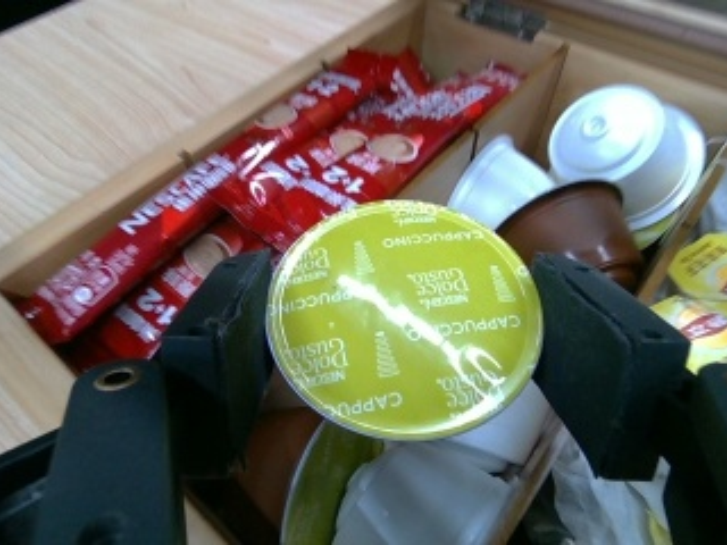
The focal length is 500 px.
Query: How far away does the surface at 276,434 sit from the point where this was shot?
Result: 128 mm
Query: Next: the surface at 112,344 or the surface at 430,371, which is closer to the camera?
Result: The surface at 430,371
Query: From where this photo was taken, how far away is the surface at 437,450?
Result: 121 mm
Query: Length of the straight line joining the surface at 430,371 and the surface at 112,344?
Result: 110 mm
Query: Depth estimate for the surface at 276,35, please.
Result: 355 mm
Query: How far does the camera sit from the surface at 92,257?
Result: 140 mm
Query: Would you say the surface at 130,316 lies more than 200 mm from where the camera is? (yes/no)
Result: No
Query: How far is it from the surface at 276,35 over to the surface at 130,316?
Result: 275 mm
